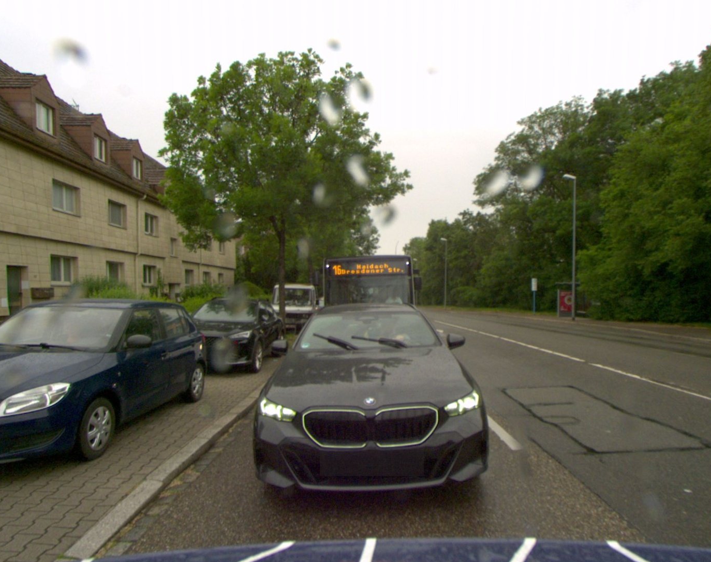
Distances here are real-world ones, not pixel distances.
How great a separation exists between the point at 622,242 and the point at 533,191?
2562 cm

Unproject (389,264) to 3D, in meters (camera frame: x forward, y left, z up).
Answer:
(12.81, -0.96, 0.43)

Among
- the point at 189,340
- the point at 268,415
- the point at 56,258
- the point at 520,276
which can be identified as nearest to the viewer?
the point at 268,415

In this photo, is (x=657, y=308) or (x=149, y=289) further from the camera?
(x=657, y=308)

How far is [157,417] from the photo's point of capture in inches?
220

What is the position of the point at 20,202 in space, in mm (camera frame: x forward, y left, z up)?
(15279, 10439, 2408)

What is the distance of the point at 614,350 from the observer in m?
13.5

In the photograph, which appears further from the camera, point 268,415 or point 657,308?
point 657,308

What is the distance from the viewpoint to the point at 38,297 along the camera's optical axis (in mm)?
15950

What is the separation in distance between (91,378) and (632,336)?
20.8 metres

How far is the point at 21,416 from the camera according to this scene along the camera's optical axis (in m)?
3.83

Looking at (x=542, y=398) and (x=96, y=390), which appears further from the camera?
(x=542, y=398)

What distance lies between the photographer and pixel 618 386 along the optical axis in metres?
8.00

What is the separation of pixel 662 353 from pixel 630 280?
18.1m

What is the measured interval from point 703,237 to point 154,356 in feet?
75.6

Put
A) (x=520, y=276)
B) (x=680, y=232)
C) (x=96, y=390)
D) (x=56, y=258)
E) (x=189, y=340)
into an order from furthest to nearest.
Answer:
1. (x=520, y=276)
2. (x=680, y=232)
3. (x=56, y=258)
4. (x=189, y=340)
5. (x=96, y=390)

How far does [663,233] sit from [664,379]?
16795 mm

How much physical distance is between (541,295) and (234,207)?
41.1 metres

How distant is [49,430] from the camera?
3840 mm

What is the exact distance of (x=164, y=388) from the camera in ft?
18.7

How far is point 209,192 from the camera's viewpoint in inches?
562

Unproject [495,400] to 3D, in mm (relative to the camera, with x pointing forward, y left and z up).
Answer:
(7244, -2213, -1887)

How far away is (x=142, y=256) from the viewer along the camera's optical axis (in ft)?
78.2
